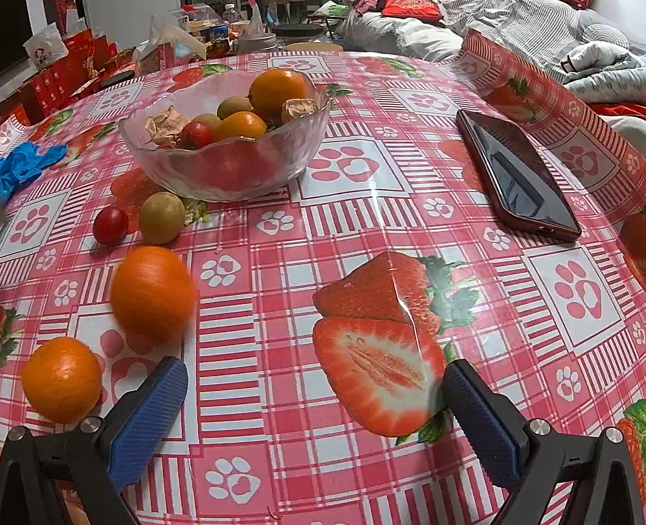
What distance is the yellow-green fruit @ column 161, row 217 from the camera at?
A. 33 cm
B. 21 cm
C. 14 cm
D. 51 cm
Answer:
C.
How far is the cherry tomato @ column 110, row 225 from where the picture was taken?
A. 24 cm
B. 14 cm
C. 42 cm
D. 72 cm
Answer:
B.
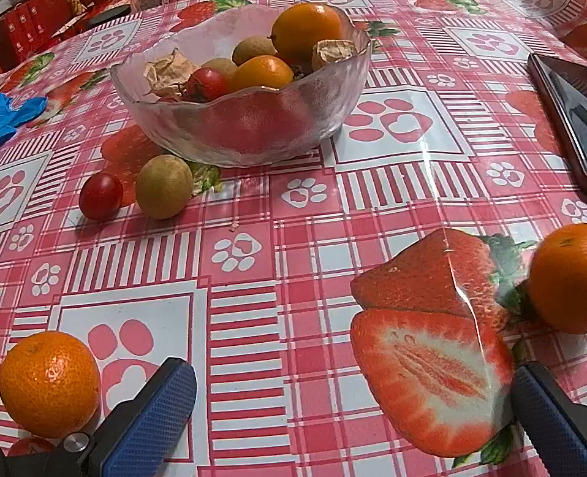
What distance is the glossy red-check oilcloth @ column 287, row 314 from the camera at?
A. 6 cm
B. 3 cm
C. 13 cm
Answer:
C.
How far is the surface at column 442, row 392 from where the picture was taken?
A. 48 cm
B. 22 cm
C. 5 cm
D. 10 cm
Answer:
D.
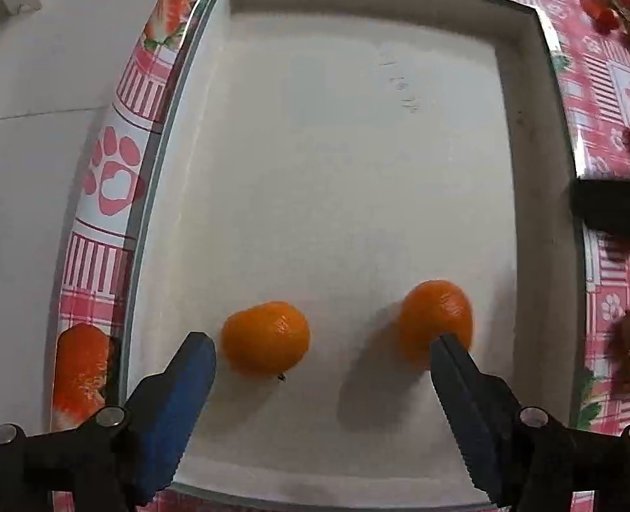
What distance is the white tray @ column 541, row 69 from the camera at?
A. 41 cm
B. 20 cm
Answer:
B.
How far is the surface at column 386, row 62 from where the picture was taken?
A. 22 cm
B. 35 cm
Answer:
A.
